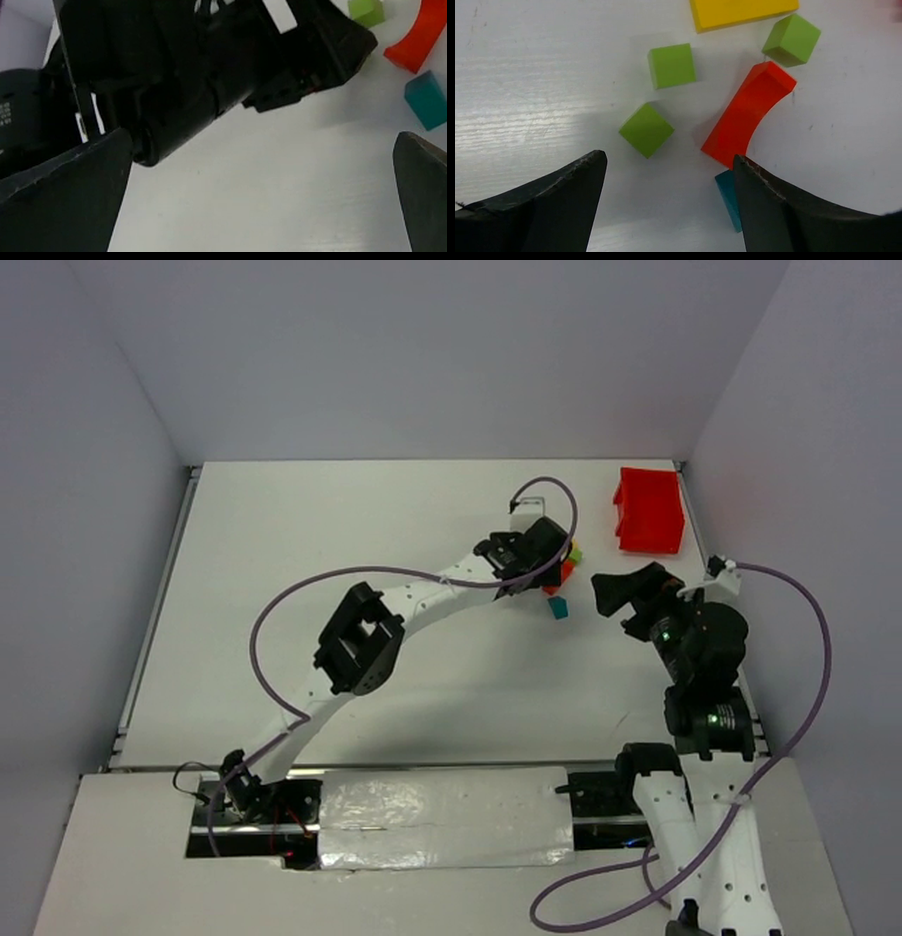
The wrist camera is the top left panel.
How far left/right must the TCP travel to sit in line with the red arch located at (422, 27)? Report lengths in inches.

To be in line with the red arch located at (422, 27), the fingertips should slide 5.1 inches right.

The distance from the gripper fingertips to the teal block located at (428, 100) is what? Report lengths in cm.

Measured at the fingertips, my distance to the teal block located at (428, 100) is 25.2 centimetres.

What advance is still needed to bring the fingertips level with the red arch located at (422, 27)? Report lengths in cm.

The red arch located at (422, 27) lies ahead of the gripper tips, along the gripper axis, by 21.2 centimetres.

